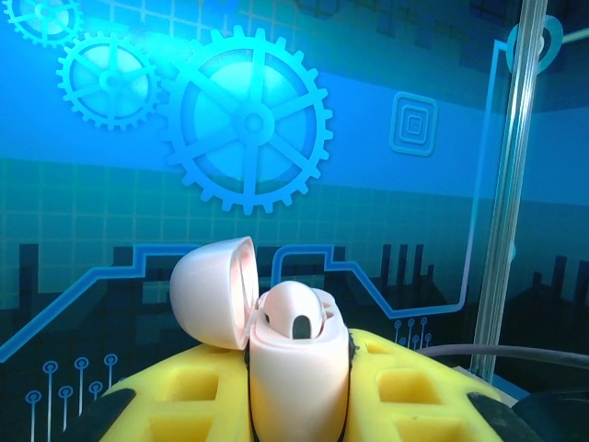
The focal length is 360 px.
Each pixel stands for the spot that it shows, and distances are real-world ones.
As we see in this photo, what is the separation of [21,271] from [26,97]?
0.221 metres

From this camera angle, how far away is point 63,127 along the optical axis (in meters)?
0.462

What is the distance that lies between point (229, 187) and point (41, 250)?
0.267 metres

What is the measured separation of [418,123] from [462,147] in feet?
0.445

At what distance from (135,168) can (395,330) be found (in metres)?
0.586

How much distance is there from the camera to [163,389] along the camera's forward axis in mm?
65

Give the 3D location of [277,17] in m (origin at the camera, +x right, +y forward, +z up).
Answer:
(-0.027, 0.566, 0.322)

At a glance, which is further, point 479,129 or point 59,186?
point 479,129

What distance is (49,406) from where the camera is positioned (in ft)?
1.608

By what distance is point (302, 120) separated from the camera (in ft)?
1.987

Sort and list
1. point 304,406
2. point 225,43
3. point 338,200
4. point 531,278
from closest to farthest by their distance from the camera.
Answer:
point 304,406, point 225,43, point 338,200, point 531,278

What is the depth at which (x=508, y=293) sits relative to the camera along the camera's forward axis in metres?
0.820

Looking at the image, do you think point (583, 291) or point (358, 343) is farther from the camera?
point (583, 291)

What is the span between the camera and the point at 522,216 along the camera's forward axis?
79.6 centimetres

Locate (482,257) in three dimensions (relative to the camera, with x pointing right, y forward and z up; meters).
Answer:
(0.443, 0.838, -0.087)

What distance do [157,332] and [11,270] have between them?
20.8 centimetres

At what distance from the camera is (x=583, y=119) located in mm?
698

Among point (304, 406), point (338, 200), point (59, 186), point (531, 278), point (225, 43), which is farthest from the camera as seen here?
point (531, 278)

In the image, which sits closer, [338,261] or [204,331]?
[204,331]

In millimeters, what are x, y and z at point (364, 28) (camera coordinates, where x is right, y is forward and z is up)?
(126, 635, 343)

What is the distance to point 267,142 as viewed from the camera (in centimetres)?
58.4

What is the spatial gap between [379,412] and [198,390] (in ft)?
0.117

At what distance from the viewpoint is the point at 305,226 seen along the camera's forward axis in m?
0.631
